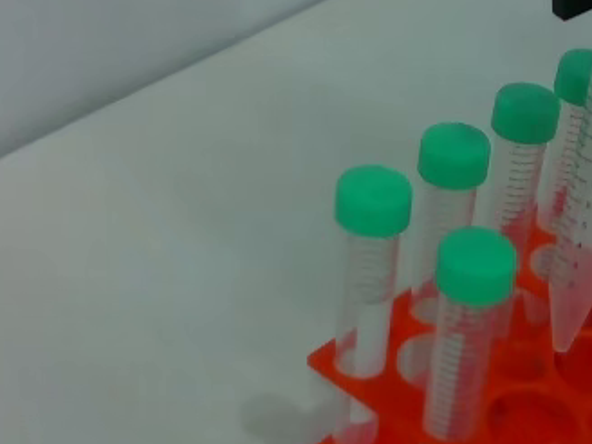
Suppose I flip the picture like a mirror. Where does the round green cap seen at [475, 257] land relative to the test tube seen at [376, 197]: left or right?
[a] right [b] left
b
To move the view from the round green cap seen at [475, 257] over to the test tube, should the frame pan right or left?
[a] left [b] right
a
